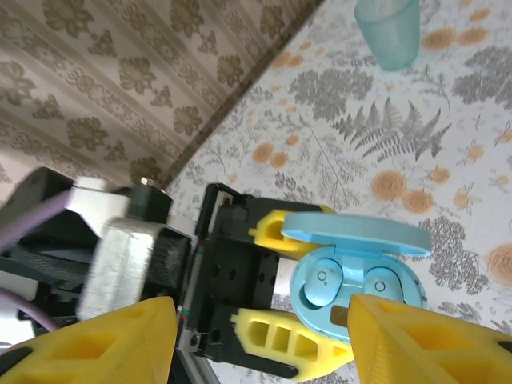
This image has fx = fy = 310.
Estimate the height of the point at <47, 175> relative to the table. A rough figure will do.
0.30 m
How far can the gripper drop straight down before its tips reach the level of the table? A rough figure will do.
0.28 m
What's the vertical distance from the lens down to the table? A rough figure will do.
0.36 m
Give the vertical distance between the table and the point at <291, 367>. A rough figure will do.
0.22 m
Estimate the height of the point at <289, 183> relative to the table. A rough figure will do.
0.00 m
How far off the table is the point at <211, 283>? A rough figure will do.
0.23 m
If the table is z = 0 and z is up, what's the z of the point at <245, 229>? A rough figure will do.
0.23 m
